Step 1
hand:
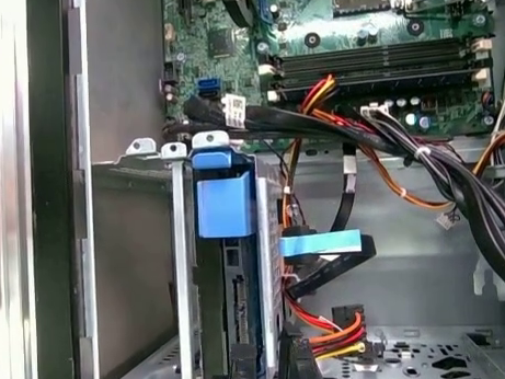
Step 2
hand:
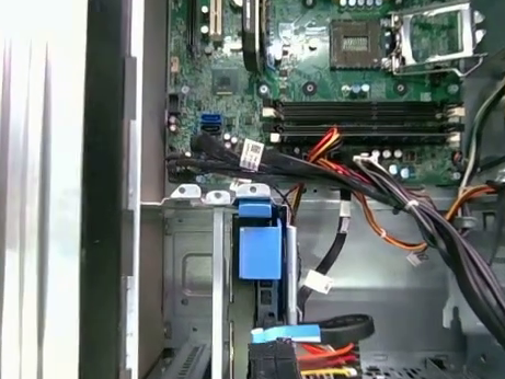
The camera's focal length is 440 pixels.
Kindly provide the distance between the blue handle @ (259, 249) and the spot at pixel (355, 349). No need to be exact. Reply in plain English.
As the crow flies, the blue handle @ (259, 249) to the spot at pixel (355, 349) is 80 mm.
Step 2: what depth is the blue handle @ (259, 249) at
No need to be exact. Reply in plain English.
The depth of the blue handle @ (259, 249) is 218 mm.
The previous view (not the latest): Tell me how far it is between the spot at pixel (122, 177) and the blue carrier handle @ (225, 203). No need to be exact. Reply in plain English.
The real-world distance between the spot at pixel (122, 177) and the blue carrier handle @ (225, 203) is approximately 109 mm.
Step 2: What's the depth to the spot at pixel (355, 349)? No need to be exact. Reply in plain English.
The distance between the lens and the spot at pixel (355, 349) is 236 mm.
